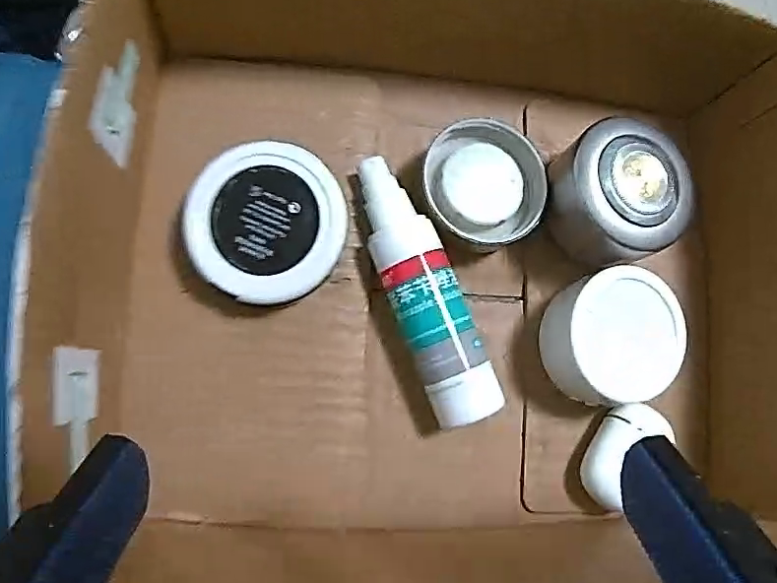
1. If the fingers spread to 1.8 centimeters, is the white spray bottle too wide for them? Answer yes or no.
yes
2. how far and which way, in camera directions (left/right, up/down, forward/back), is the silver round tin at column 636, row 185 from the white jar at column 618, row 331?
0.9 centimeters to the right, then 6.7 centimeters up, then 0.2 centimeters back
3. Tell me: right or left, which way does the black-lidded tin at column 266, row 221 have to move to be centred across the width of the photo?
right
4. The direction from the white spray bottle to the open cardboard box at column 337, row 544 in the image: down or up?
down
5. Compared to the white spray bottle, which way vertically is the open metal tin at column 485, row 185 in the image, down or up?
up
6. For the black-lidded tin at column 266, row 221 to end up at the open metal tin at column 485, row 185, does it shift right or left?
right
